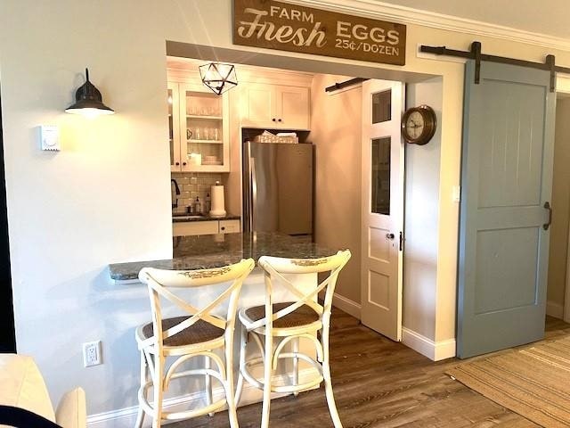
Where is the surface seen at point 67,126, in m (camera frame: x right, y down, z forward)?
(-1.05, -0.42, 2.03)

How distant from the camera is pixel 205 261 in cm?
218

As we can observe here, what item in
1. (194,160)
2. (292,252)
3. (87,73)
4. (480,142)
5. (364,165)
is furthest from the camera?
(194,160)

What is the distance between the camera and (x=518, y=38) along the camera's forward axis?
10.3 ft

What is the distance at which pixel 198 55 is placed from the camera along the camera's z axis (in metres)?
2.38

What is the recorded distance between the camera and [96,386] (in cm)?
219

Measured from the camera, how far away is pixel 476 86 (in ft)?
9.77

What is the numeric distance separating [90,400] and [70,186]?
3.66 feet

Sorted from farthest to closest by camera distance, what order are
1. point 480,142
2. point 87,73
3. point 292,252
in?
point 480,142 → point 292,252 → point 87,73

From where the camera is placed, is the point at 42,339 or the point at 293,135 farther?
the point at 293,135

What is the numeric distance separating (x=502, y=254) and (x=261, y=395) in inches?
82.4

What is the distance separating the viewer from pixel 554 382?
278 cm

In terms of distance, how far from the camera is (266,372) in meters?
2.06

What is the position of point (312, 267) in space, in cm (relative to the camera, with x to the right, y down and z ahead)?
(13, 25, 197)

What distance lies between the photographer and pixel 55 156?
6.65 feet

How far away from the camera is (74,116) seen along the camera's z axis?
2037 millimetres

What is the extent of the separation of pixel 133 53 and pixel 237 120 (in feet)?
8.04

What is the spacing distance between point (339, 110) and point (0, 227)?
313cm

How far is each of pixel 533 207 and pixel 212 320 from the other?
8.95 ft

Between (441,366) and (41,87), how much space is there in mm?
3033

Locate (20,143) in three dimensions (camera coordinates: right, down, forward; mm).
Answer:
(-1239, -331, 1962)

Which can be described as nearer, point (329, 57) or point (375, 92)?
point (329, 57)
